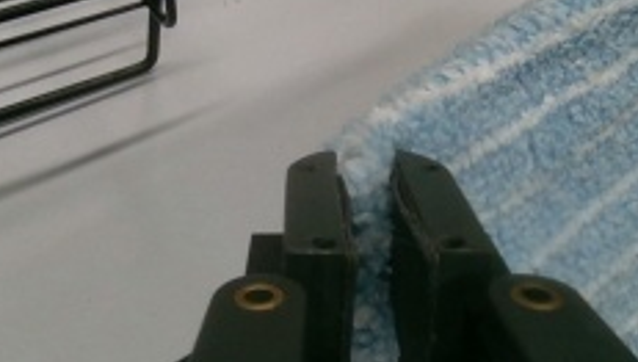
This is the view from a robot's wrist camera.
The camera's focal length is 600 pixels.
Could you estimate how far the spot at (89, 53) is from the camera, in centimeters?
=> 21.8 centimeters
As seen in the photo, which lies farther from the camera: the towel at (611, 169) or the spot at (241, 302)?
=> The towel at (611, 169)
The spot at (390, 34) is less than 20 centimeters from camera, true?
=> No
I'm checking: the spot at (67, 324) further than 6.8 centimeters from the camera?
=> Yes
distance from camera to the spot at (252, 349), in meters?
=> 0.062 meters
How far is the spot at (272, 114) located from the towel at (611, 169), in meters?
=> 0.119 meters
